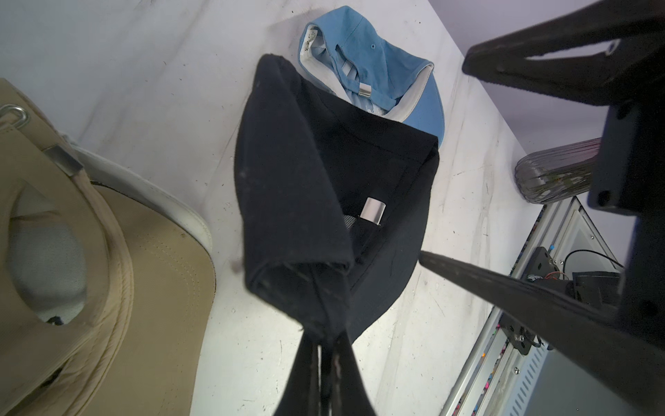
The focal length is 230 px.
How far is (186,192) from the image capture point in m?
0.263

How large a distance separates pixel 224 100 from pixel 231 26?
10.7 centimetres

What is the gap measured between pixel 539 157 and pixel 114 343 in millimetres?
695

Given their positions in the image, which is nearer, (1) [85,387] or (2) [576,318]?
(2) [576,318]

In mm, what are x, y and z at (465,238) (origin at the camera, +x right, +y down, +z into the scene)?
(245, 55, 412)

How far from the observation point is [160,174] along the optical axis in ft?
0.841

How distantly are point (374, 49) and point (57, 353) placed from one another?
47.1 centimetres

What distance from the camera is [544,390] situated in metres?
0.409

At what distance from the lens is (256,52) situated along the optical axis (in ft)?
1.073

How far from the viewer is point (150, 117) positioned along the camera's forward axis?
26.3 cm

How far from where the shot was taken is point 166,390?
0.691 ft

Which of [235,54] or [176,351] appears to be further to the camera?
[235,54]

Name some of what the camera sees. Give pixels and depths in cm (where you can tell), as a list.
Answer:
- navy cap (306, 180)
- buckle (373, 211): 19.1 cm

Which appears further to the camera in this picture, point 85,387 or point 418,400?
point 418,400

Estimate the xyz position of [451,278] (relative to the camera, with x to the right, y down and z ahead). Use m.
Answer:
(0.054, 0.030, 0.100)

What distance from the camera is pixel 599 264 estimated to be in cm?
55.8

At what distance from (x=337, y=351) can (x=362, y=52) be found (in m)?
0.415

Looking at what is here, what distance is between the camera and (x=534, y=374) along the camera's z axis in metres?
0.407
